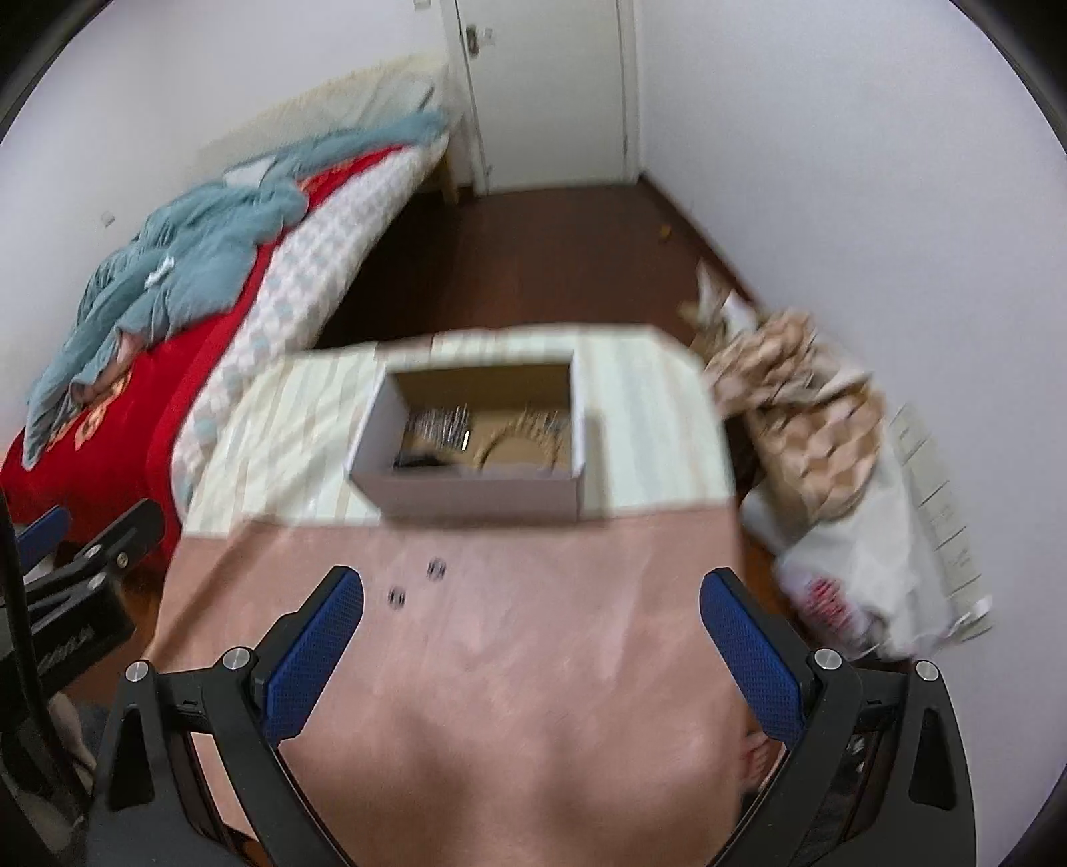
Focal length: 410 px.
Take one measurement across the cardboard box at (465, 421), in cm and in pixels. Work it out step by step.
Physical size ≈ 14.0 cm
Edges: (465, 366), (466, 521)
Size in pixels = sqrt((466 - 465)^2 + (521 - 366)^2) = 155 px
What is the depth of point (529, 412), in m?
0.402
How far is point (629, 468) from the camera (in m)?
0.357
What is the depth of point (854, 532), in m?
0.533
